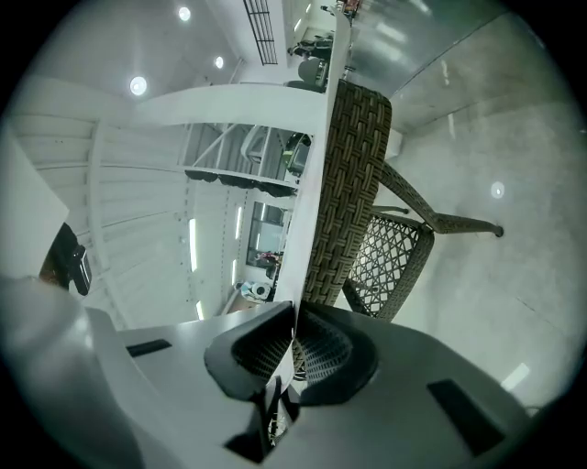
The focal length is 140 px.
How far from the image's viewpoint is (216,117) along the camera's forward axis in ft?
2.901

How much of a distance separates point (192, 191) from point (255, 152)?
8.288 ft

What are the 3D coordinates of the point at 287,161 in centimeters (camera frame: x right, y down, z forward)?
(-4.6, -63.7, 112.1)

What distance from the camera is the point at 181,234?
8.600 ft

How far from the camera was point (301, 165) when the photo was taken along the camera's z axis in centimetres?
110.6

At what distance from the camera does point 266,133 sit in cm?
106.7

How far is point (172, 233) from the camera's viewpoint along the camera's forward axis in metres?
2.351

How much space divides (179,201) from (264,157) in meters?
2.461

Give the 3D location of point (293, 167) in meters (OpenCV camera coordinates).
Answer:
(0.009, -0.579, 1.113)

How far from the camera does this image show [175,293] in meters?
2.575

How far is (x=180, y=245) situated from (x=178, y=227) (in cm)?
44.9

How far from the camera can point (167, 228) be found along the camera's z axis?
2.169 metres

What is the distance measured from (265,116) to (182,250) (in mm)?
3306

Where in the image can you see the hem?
[316,184]

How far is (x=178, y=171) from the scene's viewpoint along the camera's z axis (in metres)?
2.085
